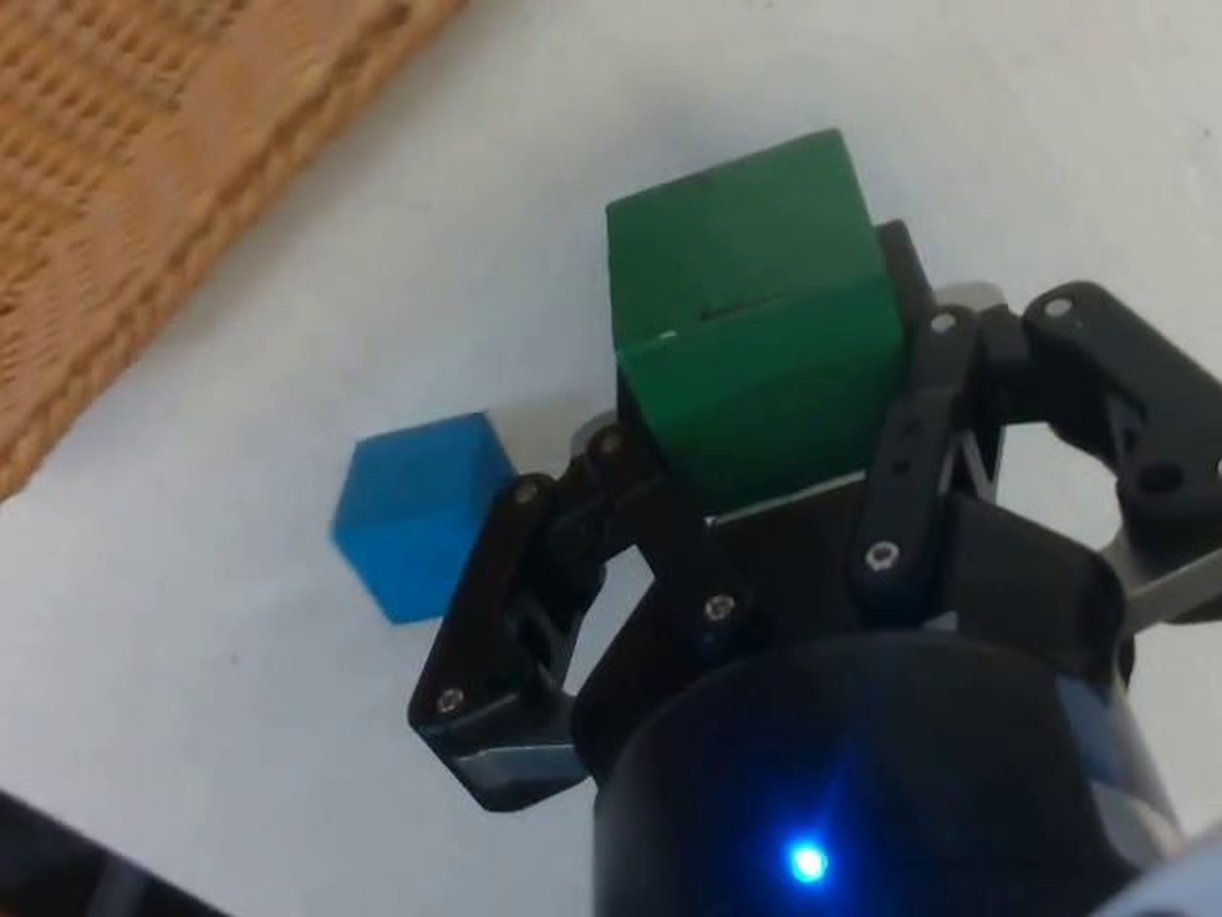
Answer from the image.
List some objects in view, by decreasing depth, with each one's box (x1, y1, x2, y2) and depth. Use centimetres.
blue cube: [332, 415, 516, 623]; 37.7 cm
woven wicker basket: [0, 0, 466, 497]; 32.4 cm

